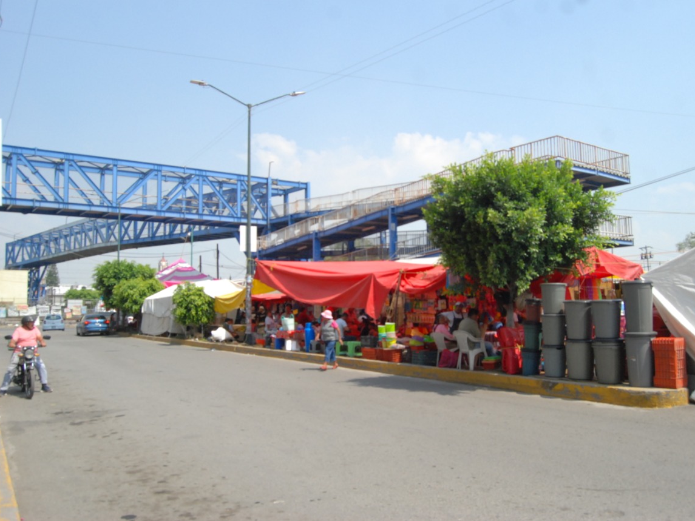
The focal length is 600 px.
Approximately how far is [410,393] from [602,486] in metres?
6.15

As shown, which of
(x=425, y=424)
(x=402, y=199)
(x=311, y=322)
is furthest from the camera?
(x=402, y=199)

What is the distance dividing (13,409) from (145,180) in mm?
38153

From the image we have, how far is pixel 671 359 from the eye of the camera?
375 inches

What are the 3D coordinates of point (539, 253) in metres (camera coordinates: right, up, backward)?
(3.71, 0.14, -11.59)

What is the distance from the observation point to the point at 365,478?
588 centimetres

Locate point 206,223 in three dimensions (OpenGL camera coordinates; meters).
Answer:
(-11.53, 3.03, -49.67)

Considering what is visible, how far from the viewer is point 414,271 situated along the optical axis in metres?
16.4

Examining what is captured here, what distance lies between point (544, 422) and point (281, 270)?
13005mm

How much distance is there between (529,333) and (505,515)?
24.6ft

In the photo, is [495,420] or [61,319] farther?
[61,319]

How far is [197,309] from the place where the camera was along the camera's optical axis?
2773 cm

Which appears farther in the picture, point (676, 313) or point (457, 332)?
point (457, 332)

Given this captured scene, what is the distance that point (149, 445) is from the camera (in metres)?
7.64

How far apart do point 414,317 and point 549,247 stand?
6.62 meters

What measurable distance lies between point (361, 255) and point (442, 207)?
80.1 feet

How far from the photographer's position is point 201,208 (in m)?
48.5

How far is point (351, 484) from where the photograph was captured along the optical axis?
569 centimetres

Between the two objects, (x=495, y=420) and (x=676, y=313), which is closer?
(x=495, y=420)

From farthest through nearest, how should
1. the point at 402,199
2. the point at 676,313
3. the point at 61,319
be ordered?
the point at 61,319 > the point at 402,199 > the point at 676,313

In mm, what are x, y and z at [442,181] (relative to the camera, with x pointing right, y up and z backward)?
(2001, 1669, -12624)

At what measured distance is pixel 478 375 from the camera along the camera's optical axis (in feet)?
41.0

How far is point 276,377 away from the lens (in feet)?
47.2
